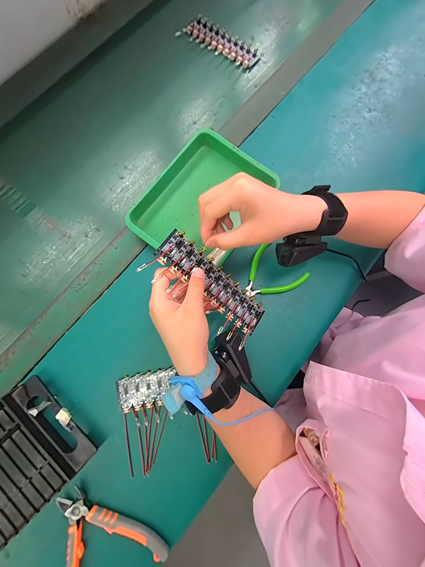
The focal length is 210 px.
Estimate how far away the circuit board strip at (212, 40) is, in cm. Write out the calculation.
Opposite edges: (187, 24), (259, 61)
True span ≈ 16.4 cm
Apparent span = √((259 − 187)² + (61 − 24)²) = 81 px
Distance from the camera = focal length × true span ÷ apparent span = 210 × 16.4 ÷ 81 = 42.5 cm
